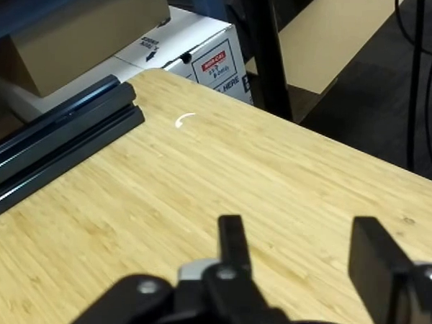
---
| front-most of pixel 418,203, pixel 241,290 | pixel 241,290 |
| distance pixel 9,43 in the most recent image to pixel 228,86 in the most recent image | 0.361 m |
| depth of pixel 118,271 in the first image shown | 0.393 m |
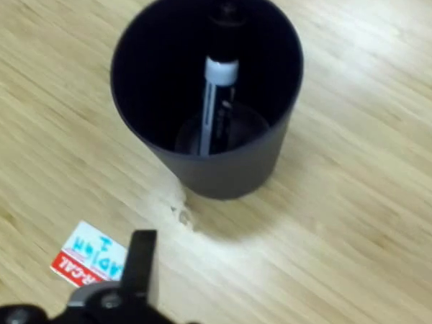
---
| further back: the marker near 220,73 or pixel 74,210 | pixel 74,210 |
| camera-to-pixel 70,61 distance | 0.381 m |
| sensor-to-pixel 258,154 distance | 0.257 m |
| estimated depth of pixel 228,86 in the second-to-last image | 0.931 m |
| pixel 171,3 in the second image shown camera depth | 0.248 m |
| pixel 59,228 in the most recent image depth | 0.347 m |
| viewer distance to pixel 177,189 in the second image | 0.346 m |
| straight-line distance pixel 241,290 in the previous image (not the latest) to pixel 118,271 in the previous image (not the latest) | 0.292 m |
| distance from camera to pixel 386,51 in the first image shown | 1.838 m |
